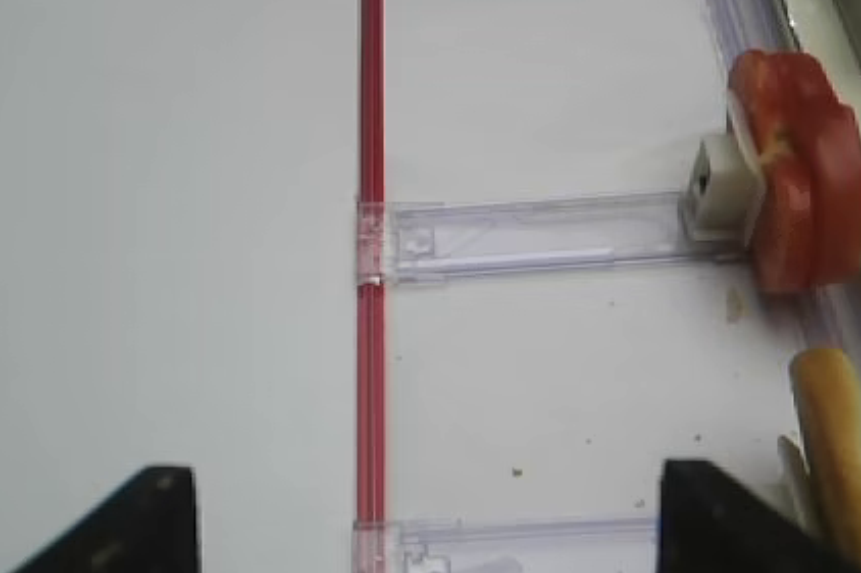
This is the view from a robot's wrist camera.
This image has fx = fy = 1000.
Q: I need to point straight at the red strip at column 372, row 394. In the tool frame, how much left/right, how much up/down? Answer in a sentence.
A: In the gripper frame, pointing the fingers straight at the red strip at column 372, row 394 calls for a shift of 1.7cm to the left and 9.8cm down.
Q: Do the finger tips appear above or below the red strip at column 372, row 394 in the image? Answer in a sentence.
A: In the image, the finger tips are below the red strip at column 372, row 394.
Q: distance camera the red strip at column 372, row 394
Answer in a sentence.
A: In camera coordinates, the red strip at column 372, row 394 has a depth of 37.2cm.
